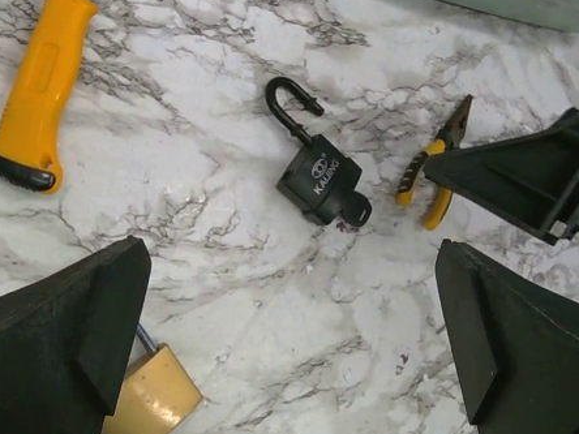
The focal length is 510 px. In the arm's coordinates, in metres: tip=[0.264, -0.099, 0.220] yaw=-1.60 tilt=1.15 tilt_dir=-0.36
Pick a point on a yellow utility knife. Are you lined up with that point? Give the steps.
Yellow utility knife: pixel (41, 91)
Where the gripper would land if it went straight down: (106, 265)
Gap right in the image ≈ -0.048 m
Gap up in the image ≈ 0.096 m
Image right, in the arm's axes = (cos(yaw), sin(yaw)) = (cos(-1.60), sin(-1.60)) = (-0.029, -1.000)
Image up, in the arm's axes = (-sin(yaw), cos(yaw)) = (1.000, -0.029)
Move = gap right · image right + gap up · image up = -0.048 · (-0.029, -1.000) + 0.096 · (1.000, -0.029) = (0.097, 0.045) m
Goal = tip + move = (0.264, -0.099) + (0.097, 0.045) = (0.361, -0.054) m
Distance to move = √(0.097² + 0.045²) = 0.107 m
Lined up (within 0.02 m)? 0.107 ≥ 0.02, so no
